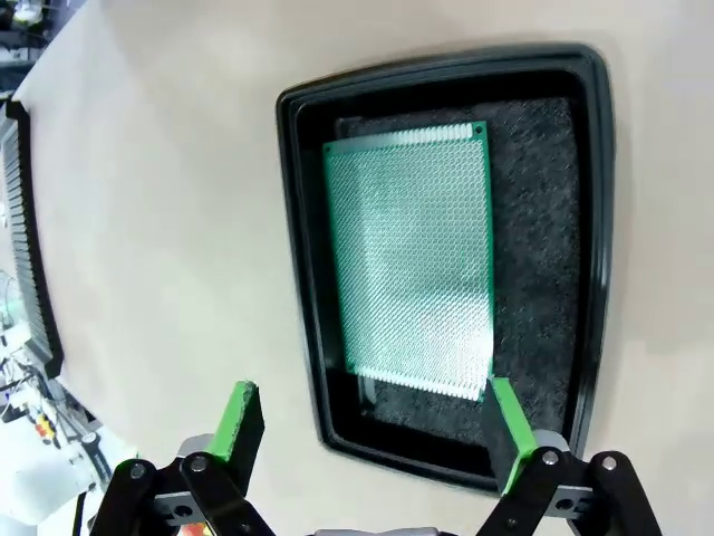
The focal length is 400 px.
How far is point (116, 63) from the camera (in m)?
0.284
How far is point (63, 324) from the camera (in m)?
0.519
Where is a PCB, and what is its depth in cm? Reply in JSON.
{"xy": [413, 260], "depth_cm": 17.5}
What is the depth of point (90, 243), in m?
0.379
